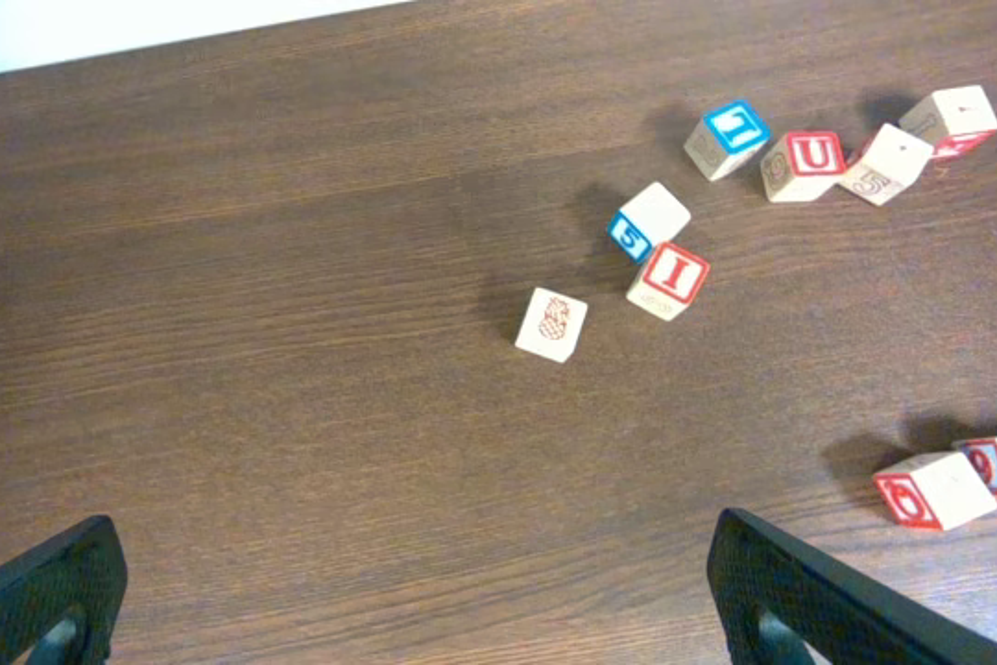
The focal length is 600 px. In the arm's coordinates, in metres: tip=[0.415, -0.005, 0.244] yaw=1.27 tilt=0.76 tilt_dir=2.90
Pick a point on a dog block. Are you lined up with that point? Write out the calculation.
Dog block: pixel (949, 119)
Where the gripper would land if lowered straight down: (443, 529)
Offset right in the image: about 0.309 m
Offset up in the image: about 0.237 m
Image right, in the arm's axes = (cos(yaw), sin(yaw)) = (cos(1.27), sin(1.27)) = (0.296, 0.955)
Image up, in the arm's axes = (-sin(yaw), cos(yaw)) = (-0.955, 0.296)
Move = offset right * image right + offset up * image up = 0.309 * (0.296, 0.955) + 0.237 * (-0.955, 0.296) = (-0.135, 0.365) m
Target = tip + move = (0.415, -0.005) + (-0.135, 0.365) = (0.280, 0.360) m
Length of the move = sqrt((-0.135)^2 + 0.365^2) = 0.389 m
Lined up (within 0.02 m)? 0.389 >= 0.02, so no
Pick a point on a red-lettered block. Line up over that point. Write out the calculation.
Red-lettered block: pixel (983, 446)
Where the gripper would land if lowered straight down: (443, 529)
Offset right in the image: about 0.287 m
Offset up in the image: about 0.043 m
Image right, in the arm's axes = (cos(yaw), sin(yaw)) = (cos(1.27), sin(1.27)) = (0.296, 0.955)
Image up, in the arm's axes = (-sin(yaw), cos(yaw)) = (-0.955, 0.296)
Move = offset right * image right + offset up * image up = 0.287 * (0.296, 0.955) + 0.043 * (-0.955, 0.296) = (0.044, 0.287) m
Target = tip + move = (0.415, -0.005) + (0.044, 0.287) = (0.459, 0.282) m
Length of the move = sqrt(0.044^2 + 0.287^2) = 0.290 m
Already lined up (within 0.02 m)? 0.290 >= 0.02, so no
